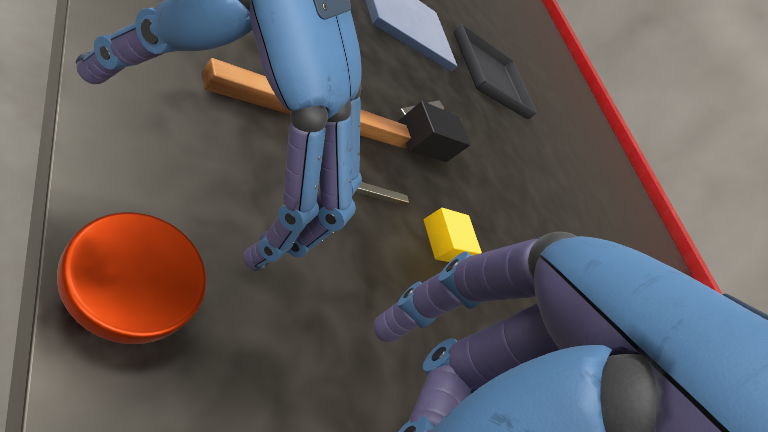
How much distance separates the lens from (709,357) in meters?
0.07

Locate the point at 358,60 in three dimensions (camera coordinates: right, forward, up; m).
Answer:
(-0.013, 0.242, 0.077)

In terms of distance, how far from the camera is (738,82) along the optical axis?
8.158 feet

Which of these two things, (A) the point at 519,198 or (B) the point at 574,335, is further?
(A) the point at 519,198

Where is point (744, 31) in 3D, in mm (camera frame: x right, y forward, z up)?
(1851, 2507, 947)

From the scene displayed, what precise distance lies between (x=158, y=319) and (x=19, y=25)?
1606 millimetres

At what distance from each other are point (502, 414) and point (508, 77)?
126.0 cm

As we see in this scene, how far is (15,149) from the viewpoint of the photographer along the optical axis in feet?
4.18

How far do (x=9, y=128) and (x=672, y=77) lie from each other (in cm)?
301.2

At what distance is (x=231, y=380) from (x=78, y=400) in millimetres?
101

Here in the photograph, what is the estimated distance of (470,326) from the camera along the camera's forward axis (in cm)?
60.9

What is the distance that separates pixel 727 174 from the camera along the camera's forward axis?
2452mm

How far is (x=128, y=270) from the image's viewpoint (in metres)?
0.31

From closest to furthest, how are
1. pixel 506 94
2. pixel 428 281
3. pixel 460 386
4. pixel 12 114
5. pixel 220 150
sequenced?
pixel 460 386 < pixel 428 281 < pixel 220 150 < pixel 506 94 < pixel 12 114

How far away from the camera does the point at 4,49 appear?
138.4 centimetres

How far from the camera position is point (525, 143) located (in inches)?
43.02

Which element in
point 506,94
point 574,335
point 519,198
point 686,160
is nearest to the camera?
point 574,335

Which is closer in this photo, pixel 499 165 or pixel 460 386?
pixel 460 386

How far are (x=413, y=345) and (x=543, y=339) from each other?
1.276ft

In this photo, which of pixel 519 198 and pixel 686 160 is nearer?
pixel 519 198

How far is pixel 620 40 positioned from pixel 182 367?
3281 mm

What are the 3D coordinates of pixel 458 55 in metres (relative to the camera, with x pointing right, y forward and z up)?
(0.163, 1.070, 0.352)

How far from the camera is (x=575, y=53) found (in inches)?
80.33
